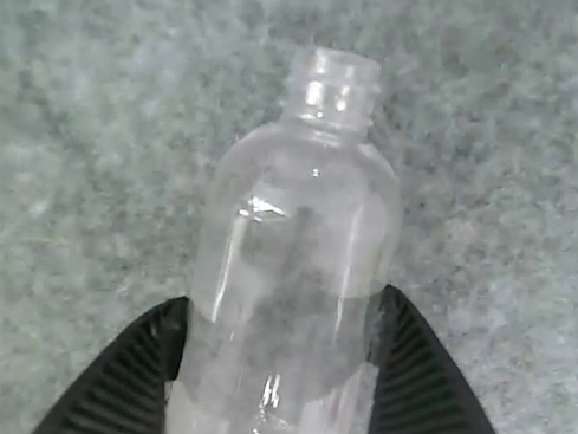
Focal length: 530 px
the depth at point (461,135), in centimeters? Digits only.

13.2

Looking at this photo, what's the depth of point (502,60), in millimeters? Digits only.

129

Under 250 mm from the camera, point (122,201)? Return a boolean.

true

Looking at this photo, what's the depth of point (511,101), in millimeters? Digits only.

131

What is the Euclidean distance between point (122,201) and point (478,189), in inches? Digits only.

3.5

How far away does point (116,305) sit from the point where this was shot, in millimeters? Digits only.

136

